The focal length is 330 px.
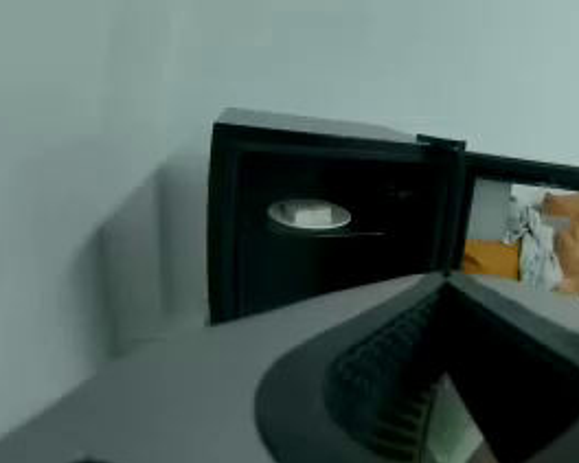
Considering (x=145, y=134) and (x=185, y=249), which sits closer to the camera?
(x=145, y=134)

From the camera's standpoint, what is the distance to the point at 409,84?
865 mm

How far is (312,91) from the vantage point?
0.850 meters

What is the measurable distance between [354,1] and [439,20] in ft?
0.930

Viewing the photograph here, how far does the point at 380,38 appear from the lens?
0.800 meters

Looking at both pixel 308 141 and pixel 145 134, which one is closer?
pixel 308 141

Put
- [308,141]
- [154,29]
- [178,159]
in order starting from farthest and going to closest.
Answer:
[178,159] → [154,29] → [308,141]

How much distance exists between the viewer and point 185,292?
1053 millimetres

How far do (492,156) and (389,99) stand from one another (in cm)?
53.5

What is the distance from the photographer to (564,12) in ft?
2.542

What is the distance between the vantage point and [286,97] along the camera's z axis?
852 millimetres

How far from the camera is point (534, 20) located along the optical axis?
791mm

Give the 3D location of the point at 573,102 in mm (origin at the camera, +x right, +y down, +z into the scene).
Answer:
(1141, -480, 945)

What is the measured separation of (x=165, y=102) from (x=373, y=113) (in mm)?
548

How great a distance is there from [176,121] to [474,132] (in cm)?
89.9

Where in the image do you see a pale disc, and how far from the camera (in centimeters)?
(310,213), 59.7 centimeters

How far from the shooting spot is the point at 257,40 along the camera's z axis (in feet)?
2.578

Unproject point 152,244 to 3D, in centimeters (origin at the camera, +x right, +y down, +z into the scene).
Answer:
(-35.8, 4.5, 95.9)
